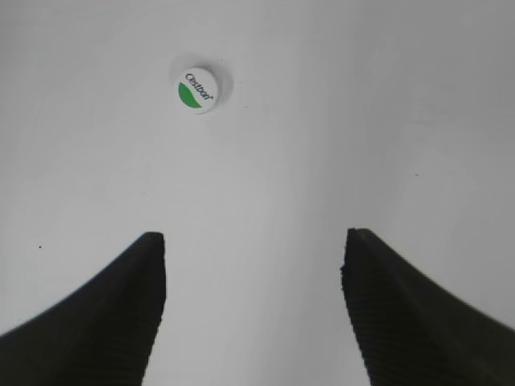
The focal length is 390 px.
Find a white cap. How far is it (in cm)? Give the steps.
Location: (195, 84)
Edge pixels: (197, 67), (197, 113)
Size in the image = 113 - 67 = 46 px
Physical size ≈ 2.9 cm
Depth = focal length × physical size / size in the image = 390 × 2.9 / 46 = 24.6 cm
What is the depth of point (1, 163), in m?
0.29
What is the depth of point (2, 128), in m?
0.28
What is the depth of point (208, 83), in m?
0.26
